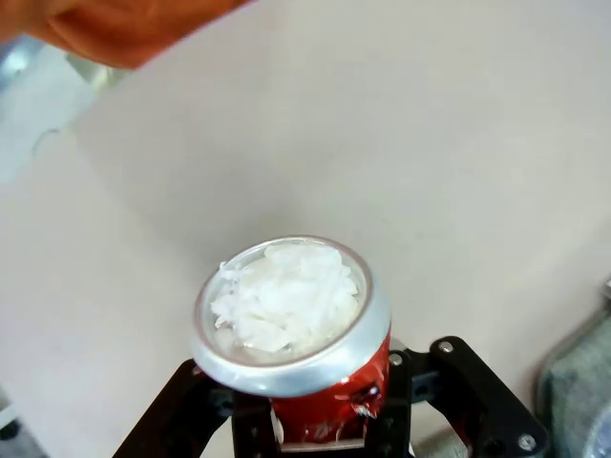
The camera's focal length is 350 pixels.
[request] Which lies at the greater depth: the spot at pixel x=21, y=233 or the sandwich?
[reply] I don't see the sandwich anywhere in the frame.
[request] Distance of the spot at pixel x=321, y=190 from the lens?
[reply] 0.211 m
